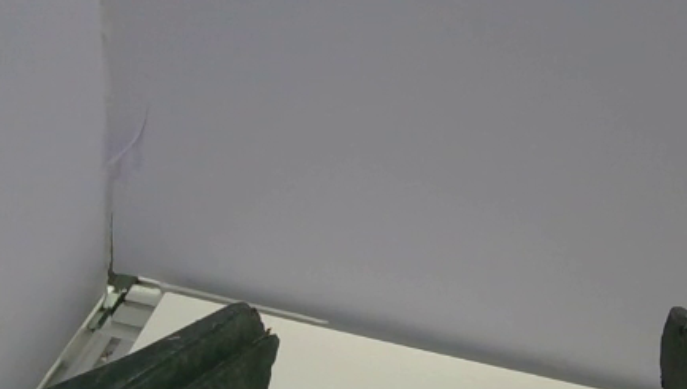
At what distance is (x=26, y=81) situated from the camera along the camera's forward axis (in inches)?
19.91

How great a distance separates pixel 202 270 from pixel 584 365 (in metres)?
0.401

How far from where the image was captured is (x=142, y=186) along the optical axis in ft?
2.201

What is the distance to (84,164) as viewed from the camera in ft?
2.050

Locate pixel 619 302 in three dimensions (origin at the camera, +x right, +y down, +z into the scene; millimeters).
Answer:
(267, 104, 627)

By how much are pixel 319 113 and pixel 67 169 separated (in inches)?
7.94

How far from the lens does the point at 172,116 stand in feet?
2.039

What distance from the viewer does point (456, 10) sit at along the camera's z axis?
513 millimetres

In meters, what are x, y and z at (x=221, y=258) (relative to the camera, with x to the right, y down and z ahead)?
(-0.114, 0.062, 0.699)

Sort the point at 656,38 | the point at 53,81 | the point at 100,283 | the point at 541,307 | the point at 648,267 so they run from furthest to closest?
the point at 100,283 → the point at 541,307 → the point at 648,267 → the point at 53,81 → the point at 656,38

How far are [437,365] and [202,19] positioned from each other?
0.379 metres

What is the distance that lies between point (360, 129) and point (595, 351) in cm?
33.4

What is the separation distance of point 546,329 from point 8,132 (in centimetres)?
48.0

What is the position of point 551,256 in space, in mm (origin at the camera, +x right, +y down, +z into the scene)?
(192, 57, 614)

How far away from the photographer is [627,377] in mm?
678

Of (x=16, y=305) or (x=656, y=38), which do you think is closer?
(x=656, y=38)

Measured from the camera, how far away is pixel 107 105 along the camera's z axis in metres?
0.631

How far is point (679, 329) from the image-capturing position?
123mm

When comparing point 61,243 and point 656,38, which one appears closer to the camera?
point 656,38

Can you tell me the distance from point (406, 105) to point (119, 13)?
0.230 meters

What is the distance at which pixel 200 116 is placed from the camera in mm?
615

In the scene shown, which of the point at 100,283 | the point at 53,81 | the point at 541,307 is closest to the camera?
the point at 53,81

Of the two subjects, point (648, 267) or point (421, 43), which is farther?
point (648, 267)
